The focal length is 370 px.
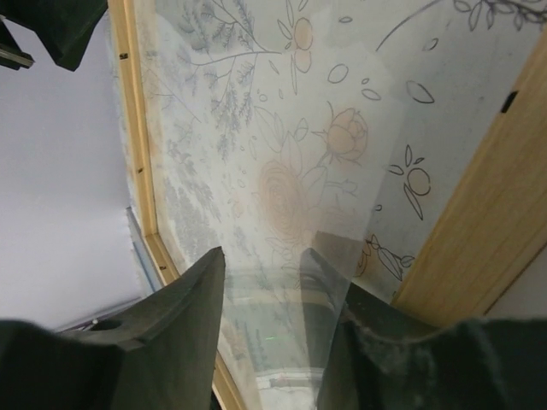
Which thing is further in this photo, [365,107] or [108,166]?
[108,166]

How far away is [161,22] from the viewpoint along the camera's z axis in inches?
9.54

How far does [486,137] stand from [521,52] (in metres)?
0.019

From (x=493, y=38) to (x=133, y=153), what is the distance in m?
0.356

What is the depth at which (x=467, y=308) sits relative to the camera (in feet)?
0.264

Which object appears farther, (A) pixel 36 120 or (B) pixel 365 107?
(A) pixel 36 120

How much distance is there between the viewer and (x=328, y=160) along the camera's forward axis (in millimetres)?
132

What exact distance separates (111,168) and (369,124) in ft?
1.895

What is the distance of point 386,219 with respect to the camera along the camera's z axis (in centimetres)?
11.5

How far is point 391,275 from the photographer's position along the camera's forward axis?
120mm

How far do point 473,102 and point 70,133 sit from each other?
57.1 cm

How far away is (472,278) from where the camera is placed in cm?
7.7

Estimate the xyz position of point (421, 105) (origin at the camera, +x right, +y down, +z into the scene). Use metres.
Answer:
(0.037, -0.025, 0.094)

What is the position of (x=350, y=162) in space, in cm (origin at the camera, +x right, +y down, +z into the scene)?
(2.5, -1.4, 12.2)

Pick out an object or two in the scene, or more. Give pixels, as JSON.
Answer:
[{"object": "clear pane", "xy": [283, 171]}]

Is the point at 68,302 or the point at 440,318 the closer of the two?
the point at 440,318

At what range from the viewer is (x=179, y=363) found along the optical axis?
0.072 m

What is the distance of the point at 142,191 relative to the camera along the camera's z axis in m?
0.412
